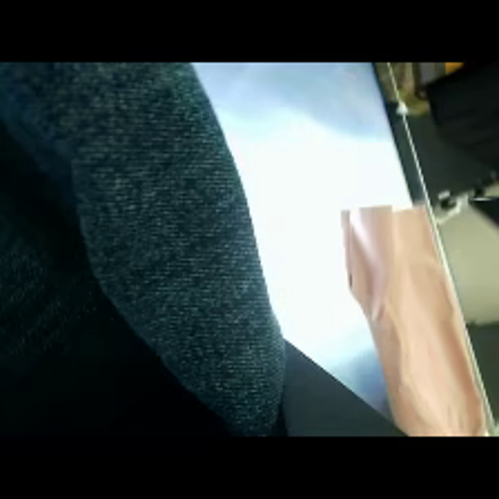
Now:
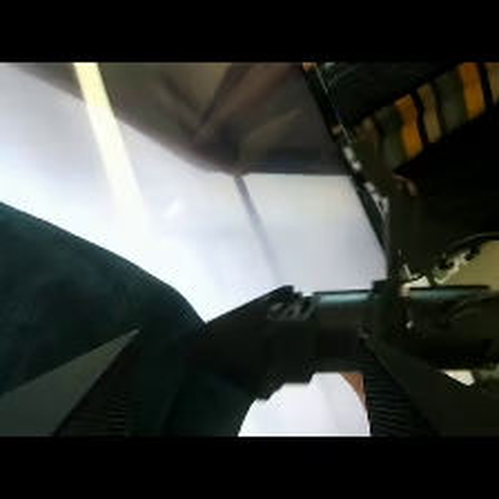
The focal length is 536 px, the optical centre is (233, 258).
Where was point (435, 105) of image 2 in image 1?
out of view
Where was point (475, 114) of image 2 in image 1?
out of view
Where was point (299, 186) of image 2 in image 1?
[327, 84]
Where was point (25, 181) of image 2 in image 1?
out of view
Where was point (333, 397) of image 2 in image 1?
[340, 317]
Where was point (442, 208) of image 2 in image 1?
[467, 138]
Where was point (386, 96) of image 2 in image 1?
out of view
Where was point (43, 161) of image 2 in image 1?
out of view
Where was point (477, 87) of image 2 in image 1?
out of view
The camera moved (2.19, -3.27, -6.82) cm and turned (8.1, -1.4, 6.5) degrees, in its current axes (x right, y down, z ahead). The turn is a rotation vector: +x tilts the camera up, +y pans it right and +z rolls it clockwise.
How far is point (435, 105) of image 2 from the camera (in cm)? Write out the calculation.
In image 1: out of view, so can't triangulate
Depth by eye ≈ 98.3 cm
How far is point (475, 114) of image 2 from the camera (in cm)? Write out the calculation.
In image 1: out of view, so can't triangulate
Depth by eye ≈ 100.8 cm
